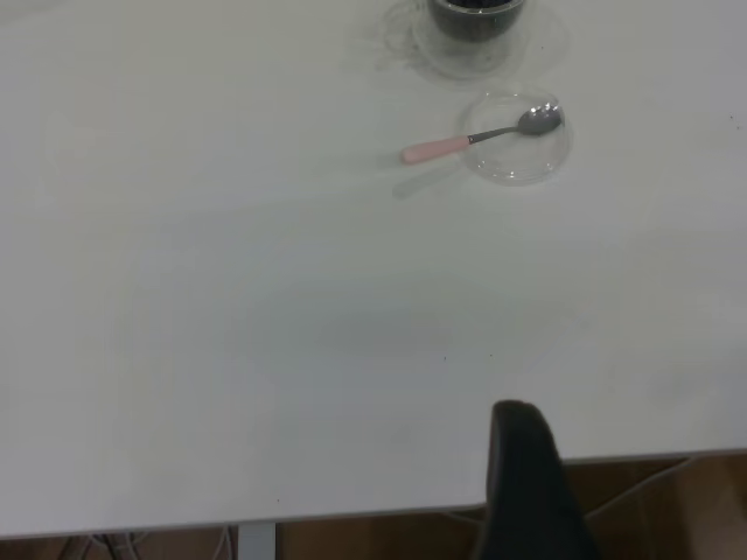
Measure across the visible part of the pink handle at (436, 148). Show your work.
Physical span ≈ 5.5 cm
Opposite edges: (401, 158), (469, 139)
Span in pixels = √((469 - 401)² + (158 - 139)²) = 71 px
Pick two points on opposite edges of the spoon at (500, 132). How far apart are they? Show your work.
Physical span ≈ 13.0 cm
Opposite edges: (404, 163), (560, 114)
Span in pixels = √((560 - 404)² + (163 - 114)²) = 164 px
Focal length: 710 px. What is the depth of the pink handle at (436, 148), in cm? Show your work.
Distance from the camera = focal length × physical span / span in pixels = 710 × 5.5 / 71 = 55.0 cm
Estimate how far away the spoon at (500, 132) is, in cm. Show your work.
Distance from the camera = focal length × physical span / span in pixels = 710 × 13.0 / 164 = 56.3 cm
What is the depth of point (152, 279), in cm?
52.1
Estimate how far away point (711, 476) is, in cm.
118.0
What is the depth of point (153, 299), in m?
0.515
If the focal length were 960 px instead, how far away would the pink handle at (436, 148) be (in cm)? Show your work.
Distance from the camera = focal length × physical span / span in pixels = 960 × 5.5 / 71 = 74.4 cm
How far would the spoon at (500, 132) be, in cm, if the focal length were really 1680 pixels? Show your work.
Distance from the camera = focal length × physical span / span in pixels = 1680 × 13.0 / 164 = 133.2 cm
